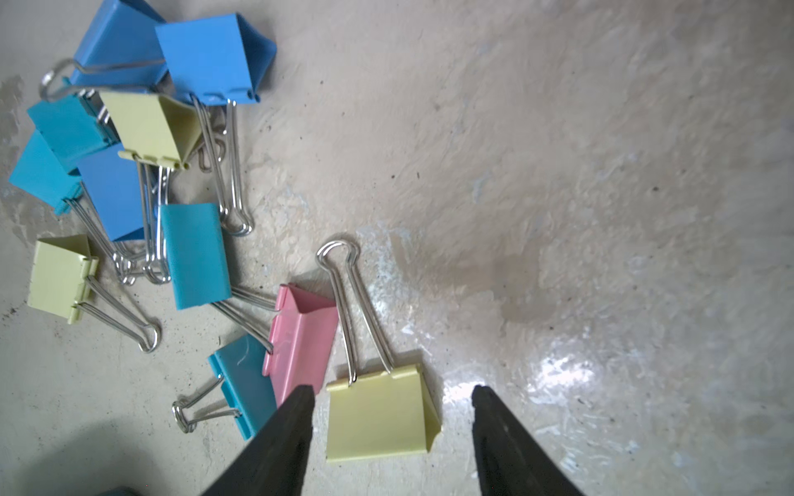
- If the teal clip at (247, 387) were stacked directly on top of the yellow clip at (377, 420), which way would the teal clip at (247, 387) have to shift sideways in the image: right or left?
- right
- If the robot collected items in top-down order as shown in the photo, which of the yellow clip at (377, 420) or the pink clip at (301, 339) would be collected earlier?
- the pink clip
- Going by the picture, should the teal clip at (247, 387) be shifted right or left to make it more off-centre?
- left
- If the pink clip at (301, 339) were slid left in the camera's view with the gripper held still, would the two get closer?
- no
